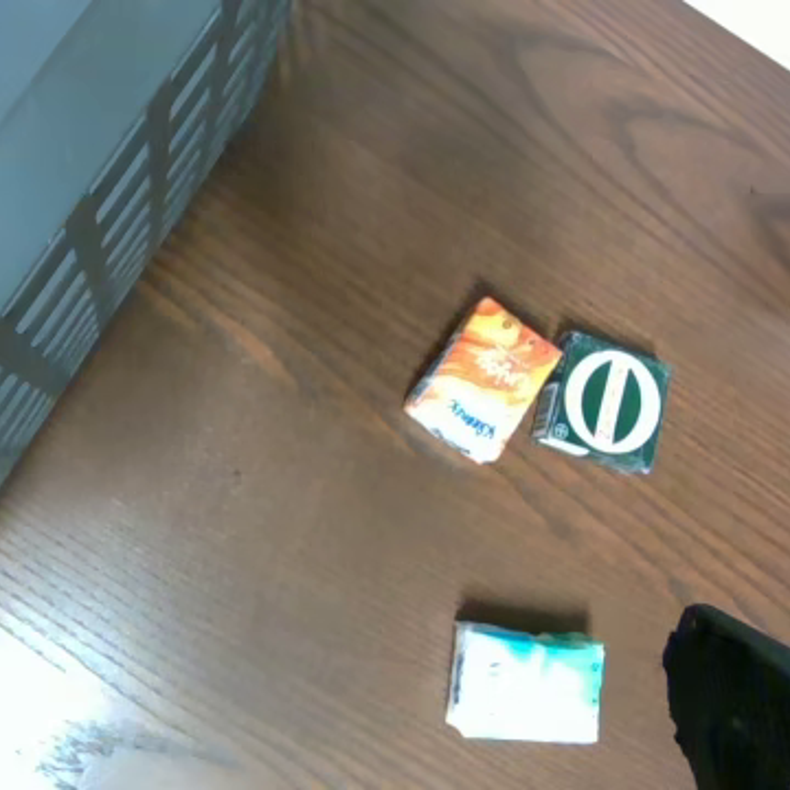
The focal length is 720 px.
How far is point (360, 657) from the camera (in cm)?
37.3
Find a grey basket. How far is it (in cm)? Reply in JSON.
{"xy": [132, 95], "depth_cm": 18.3}
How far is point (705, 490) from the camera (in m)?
0.418
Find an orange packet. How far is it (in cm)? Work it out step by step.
Pixel: (475, 393)
Edge pixels: (444, 439), (526, 325)
Size in pixels = sqrt((526 - 444)**2 + (439 - 325)**2) = 140 px
Actual size ~ 7.6 cm
Distance = focal length * actual size / size in pixels = 720 * 7.6 / 140 = 39.1 cm
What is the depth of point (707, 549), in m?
0.414
